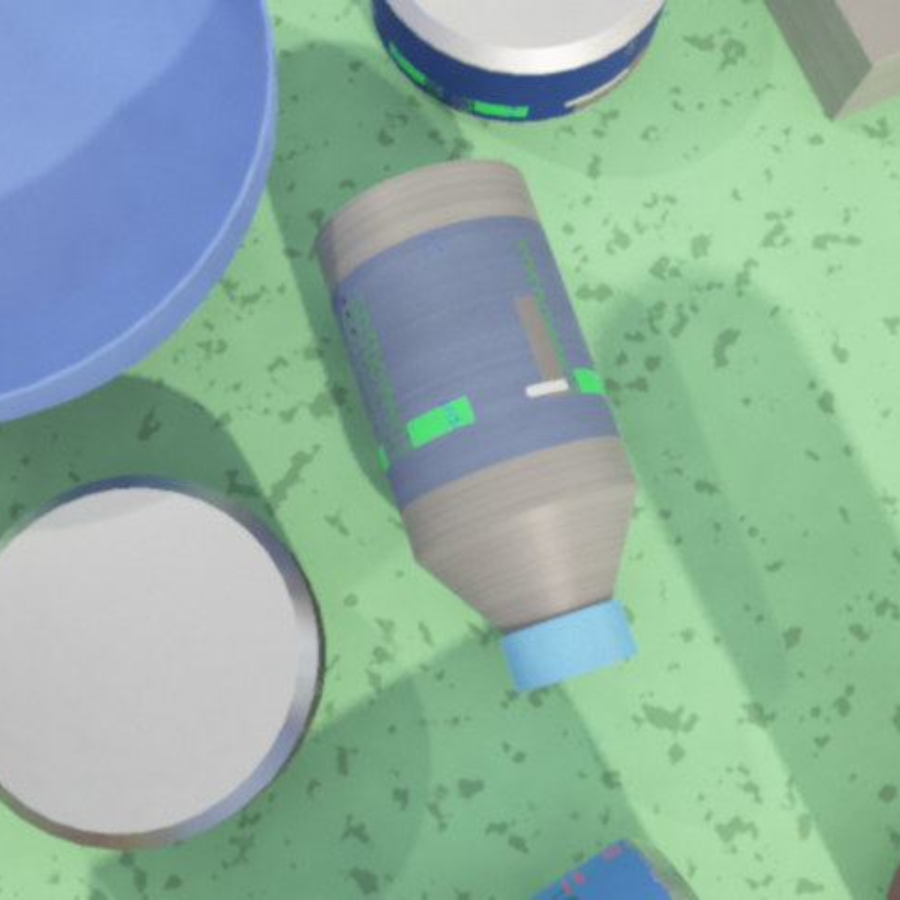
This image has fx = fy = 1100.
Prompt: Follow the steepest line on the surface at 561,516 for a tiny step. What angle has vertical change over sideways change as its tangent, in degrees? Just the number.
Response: 34

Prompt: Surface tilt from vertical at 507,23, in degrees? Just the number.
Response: 90

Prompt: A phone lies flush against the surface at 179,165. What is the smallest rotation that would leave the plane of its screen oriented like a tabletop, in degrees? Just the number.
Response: 29

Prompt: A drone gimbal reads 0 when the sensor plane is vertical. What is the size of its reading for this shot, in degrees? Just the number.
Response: 78

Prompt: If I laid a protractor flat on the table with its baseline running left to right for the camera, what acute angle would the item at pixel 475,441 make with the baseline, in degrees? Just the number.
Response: 72

